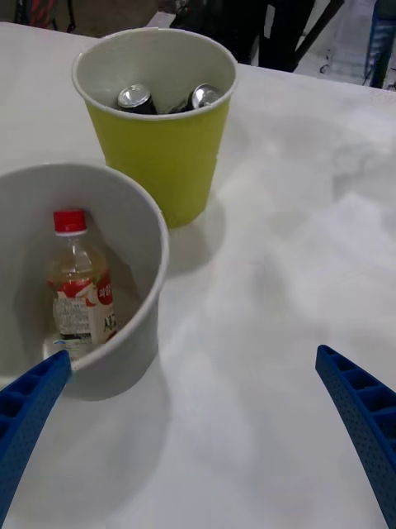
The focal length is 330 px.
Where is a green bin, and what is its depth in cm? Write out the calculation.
Position in the image: (164, 140)
Opposite edges: (85, 106), (220, 140)
Size in pixels = sqrt((220 - 85)^2 + (140 - 106)^2) = 139 px
True size ≈ 17.4 cm
Distance = focal length * true size / size in pixels = 330 * 17.4 / 139 = 41.3 cm
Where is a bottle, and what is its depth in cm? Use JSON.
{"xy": [78, 281], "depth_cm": 33.2}
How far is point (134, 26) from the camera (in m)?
2.540
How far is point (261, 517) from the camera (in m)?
0.355
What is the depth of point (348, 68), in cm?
225.5
